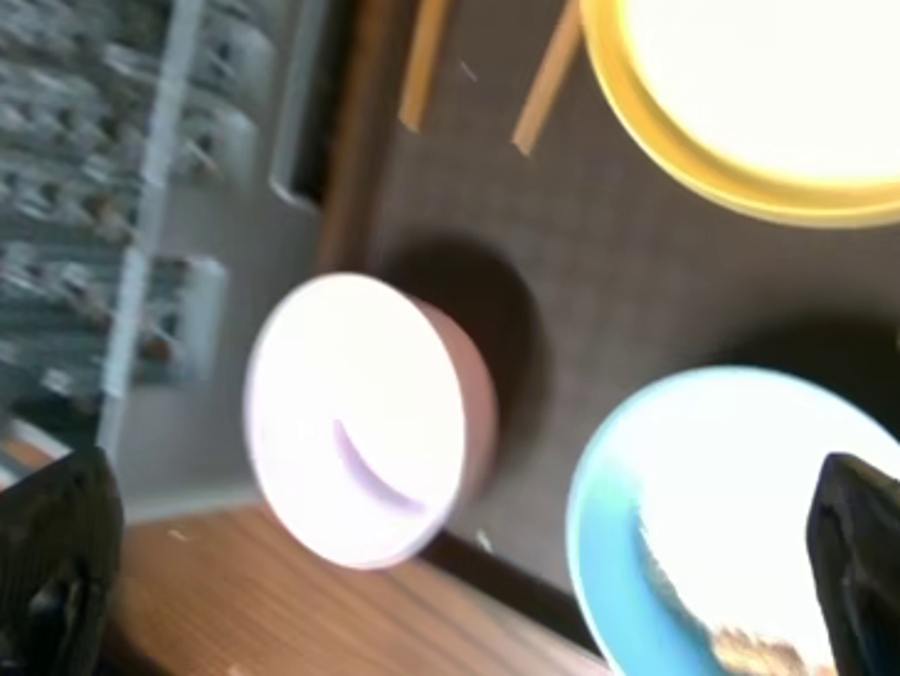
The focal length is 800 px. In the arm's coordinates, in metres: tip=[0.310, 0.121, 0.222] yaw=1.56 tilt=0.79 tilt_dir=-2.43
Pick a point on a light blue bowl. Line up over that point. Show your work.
Light blue bowl: pixel (738, 428)
Where the gripper would land: (796, 406)
Error right in the image ≈ -0.021 m
Error up in the image ≈ -0.008 m
Image right, in the arm's axes = (cos(yaw), sin(yaw)) = (cos(1.56), sin(1.56)) = (0.011, 1.000)
Image up, in the arm's axes = (-sin(yaw), cos(yaw)) = (-1.000, 0.011)
Move = error right * image right + error up * image up = -0.021 * (0.011, 1.000) + (-0.008) * (-1.000, 0.011) = (0.008, -0.021) m
New position = tip + move = (0.310, 0.121) + (0.008, -0.021) = (0.318, 0.100) m
Length of the move = sqrt(0.008^2 + (-0.021)^2) = 0.022 m
Lined up to begin with (within 0.02 m)? 0.022 >= 0.02, so no
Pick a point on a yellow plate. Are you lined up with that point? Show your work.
Yellow plate: pixel (802, 198)
Where the gripper would land: (796, 406)
Error right in the image ≈ 0.000 m
Error up in the image ≈ 0.071 m
Image right, in the arm's axes = (cos(yaw), sin(yaw)) = (cos(1.56), sin(1.56)) = (0.011, 1.000)
Image up, in the arm's axes = (-sin(yaw), cos(yaw)) = (-1.000, 0.011)
Move = error right * image right + error up * image up = 0.000 * (0.011, 1.000) + 0.071 * (-1.000, 0.011) = (-0.071, 0.001) m
New position = tip + move = (0.310, 0.121) + (-0.071, 0.001) = (0.239, 0.122) m
Length of the move = sqrt((-0.071)^2 + 0.001^2) = 0.071 m
Lined up (within 0.02 m)? 0.071 >= 0.02, so no
